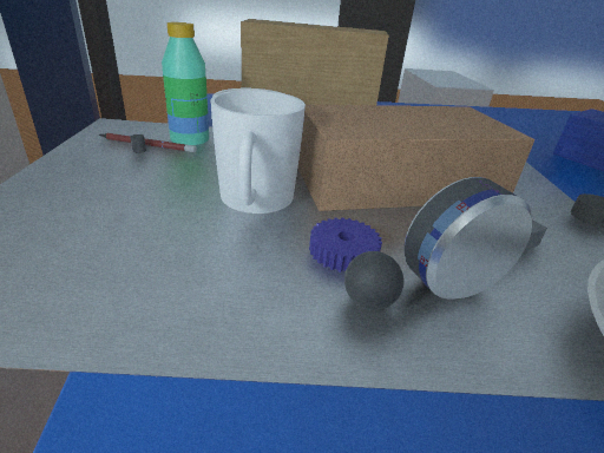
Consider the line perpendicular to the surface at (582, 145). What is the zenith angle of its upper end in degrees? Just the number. 90
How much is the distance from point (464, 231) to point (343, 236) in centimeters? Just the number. 10.8
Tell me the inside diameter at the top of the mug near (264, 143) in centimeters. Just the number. 7.7
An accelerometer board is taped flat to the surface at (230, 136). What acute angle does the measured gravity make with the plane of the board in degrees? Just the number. 2
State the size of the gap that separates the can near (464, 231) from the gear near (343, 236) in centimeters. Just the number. 2.5
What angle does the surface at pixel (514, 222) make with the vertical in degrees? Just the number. 0
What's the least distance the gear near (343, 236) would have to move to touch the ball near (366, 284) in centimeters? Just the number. 1.3
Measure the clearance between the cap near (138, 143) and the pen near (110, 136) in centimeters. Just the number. 0.8
